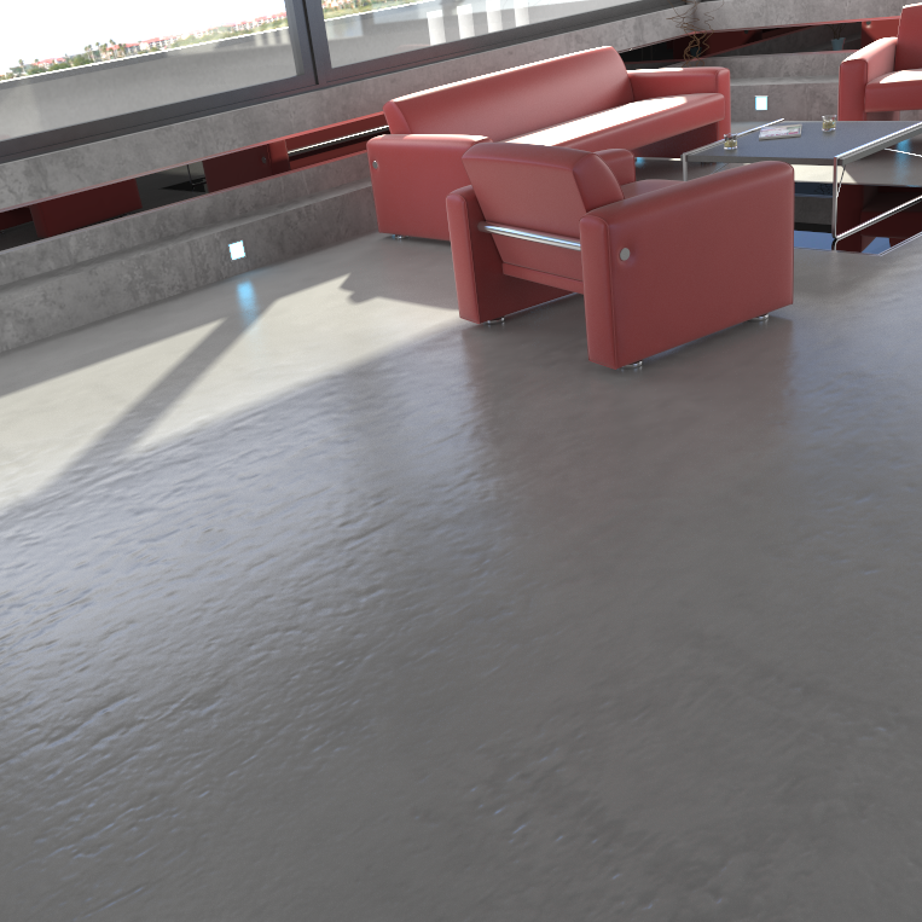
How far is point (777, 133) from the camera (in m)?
6.38
